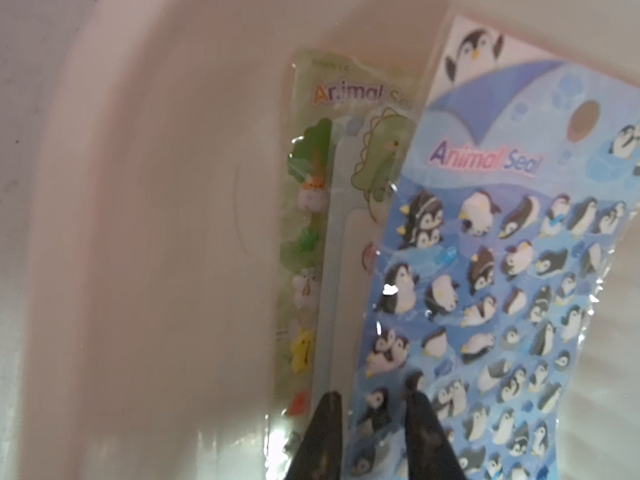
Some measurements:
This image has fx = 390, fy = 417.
estimated depth of the surface at (252, 168) = 12.7 cm
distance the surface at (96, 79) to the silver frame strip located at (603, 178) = not visible
measured depth of the surface at (576, 442) = 14.6 cm
camera-nearest of the green sheet and the surface at (491, 140) = the surface at (491, 140)
